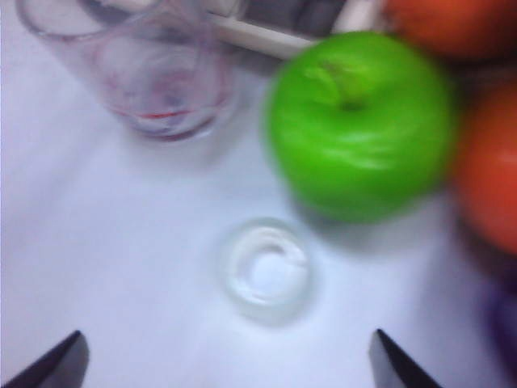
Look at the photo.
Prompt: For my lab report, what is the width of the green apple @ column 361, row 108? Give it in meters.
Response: I'd put it at 0.071 m.

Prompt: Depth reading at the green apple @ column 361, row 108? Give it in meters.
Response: The green apple @ column 361, row 108 sits about 0.136 m away.

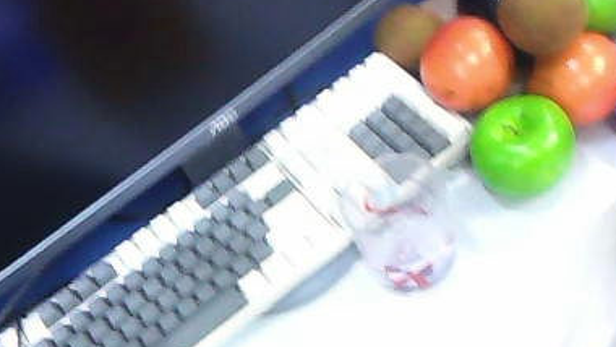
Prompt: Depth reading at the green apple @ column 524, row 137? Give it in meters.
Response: The green apple @ column 524, row 137 sits about 0.573 m away.

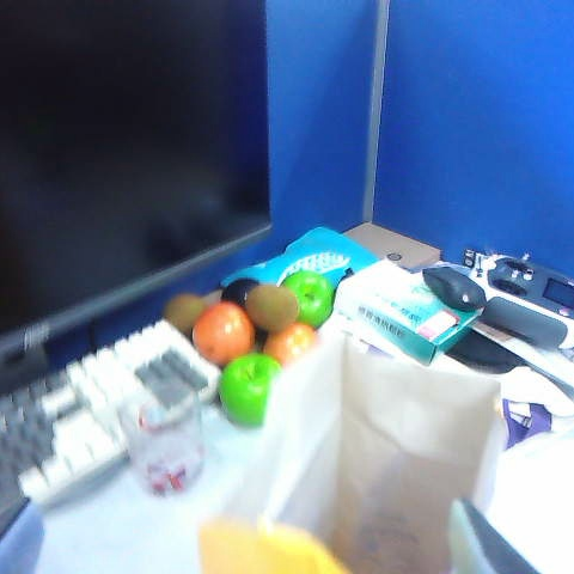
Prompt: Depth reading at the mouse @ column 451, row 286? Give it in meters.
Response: The mouse @ column 451, row 286 sits about 0.680 m away.

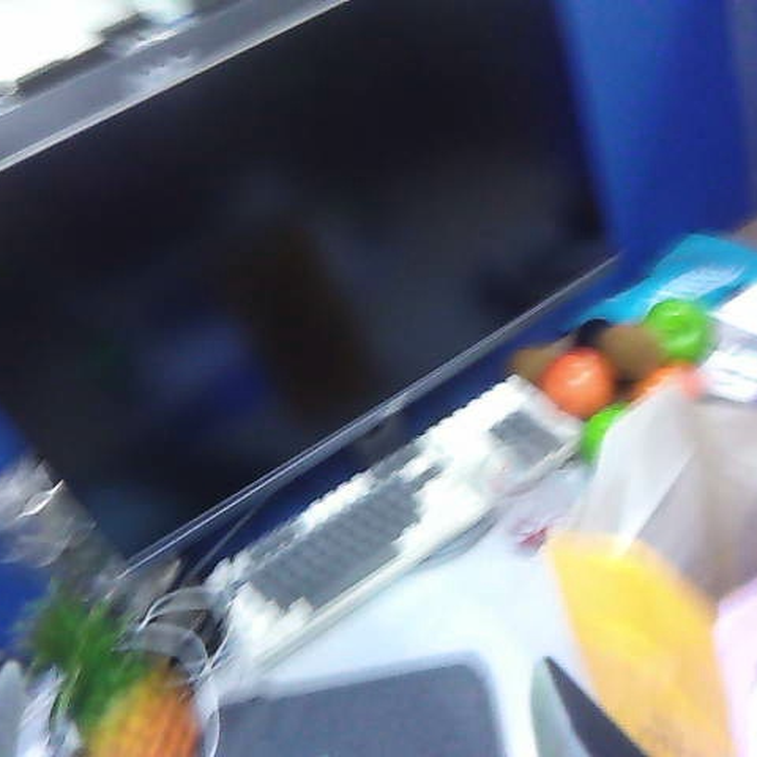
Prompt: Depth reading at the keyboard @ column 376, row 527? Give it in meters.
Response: The keyboard @ column 376, row 527 sits about 0.789 m away.

